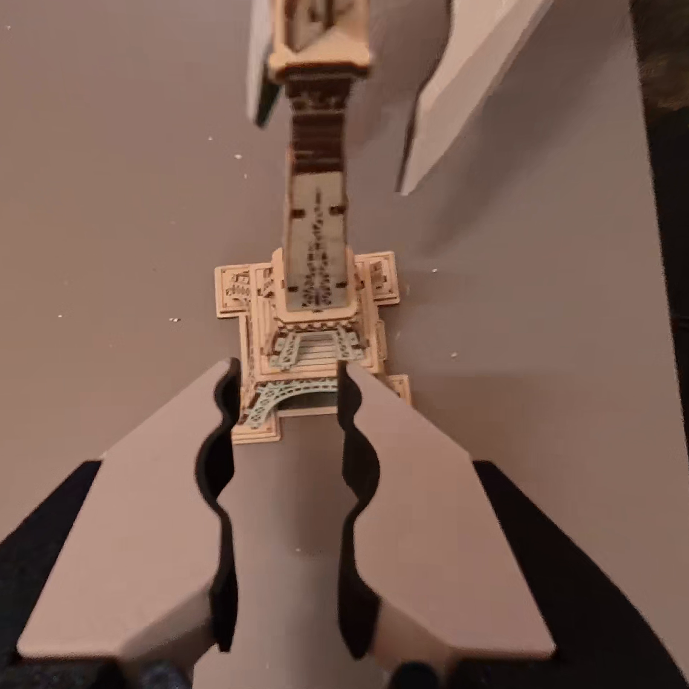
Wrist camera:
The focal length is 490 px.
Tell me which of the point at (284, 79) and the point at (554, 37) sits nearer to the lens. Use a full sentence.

Looking at the point at (284, 79) and the point at (554, 37), what sits nearer the lens is the point at (284, 79).

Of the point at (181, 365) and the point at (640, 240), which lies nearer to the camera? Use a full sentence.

Of the point at (181, 365) and the point at (640, 240), the shallower in depth is the point at (181, 365).

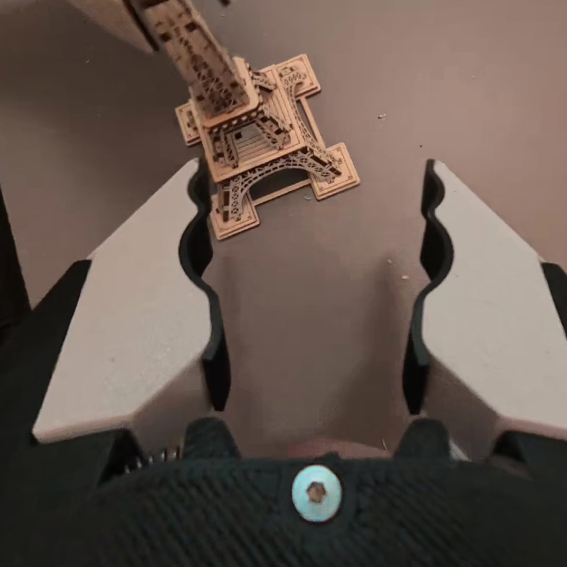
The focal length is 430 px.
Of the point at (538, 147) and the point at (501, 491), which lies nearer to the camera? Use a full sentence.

Of the point at (538, 147) and the point at (501, 491), the shallower in depth is the point at (501, 491).

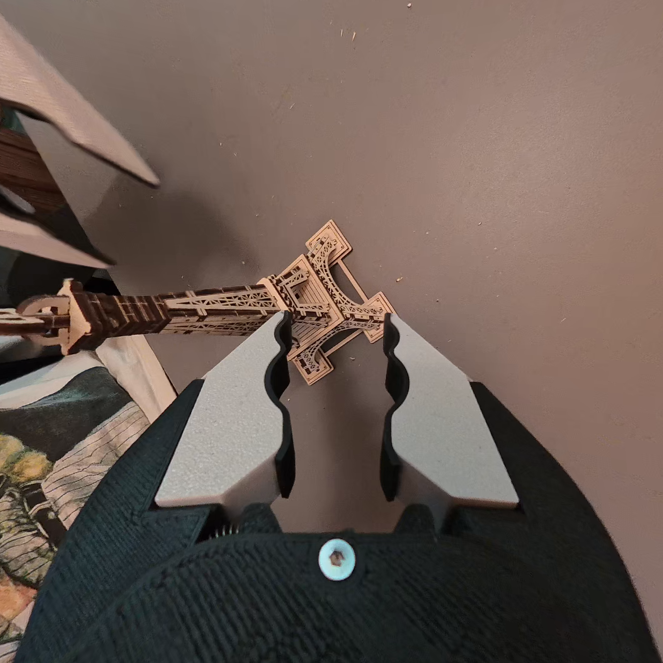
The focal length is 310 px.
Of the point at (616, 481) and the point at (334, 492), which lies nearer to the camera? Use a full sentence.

Of the point at (616, 481) and the point at (334, 492), the shallower in depth is the point at (616, 481).

